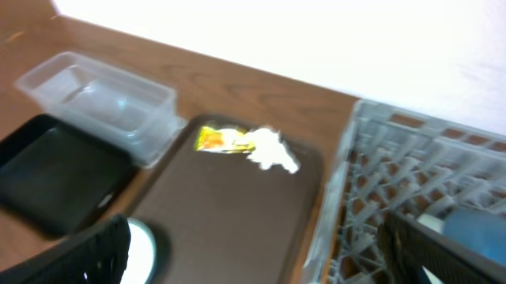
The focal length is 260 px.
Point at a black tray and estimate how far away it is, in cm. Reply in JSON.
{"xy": [229, 207], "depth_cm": 46.4}
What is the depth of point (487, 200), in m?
0.457
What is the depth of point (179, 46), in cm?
77.0
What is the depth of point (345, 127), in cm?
58.2
